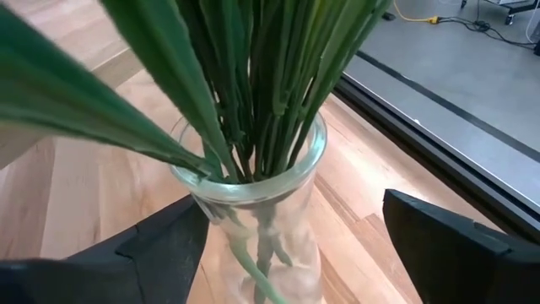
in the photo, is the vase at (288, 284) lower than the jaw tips Yes.
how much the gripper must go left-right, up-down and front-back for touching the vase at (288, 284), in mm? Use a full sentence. Expressed in the hand's own frame, the displacement to the vase at (288, 284) is 2 mm to the left, 85 mm down and 38 mm forward.
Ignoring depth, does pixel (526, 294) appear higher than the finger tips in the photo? No.
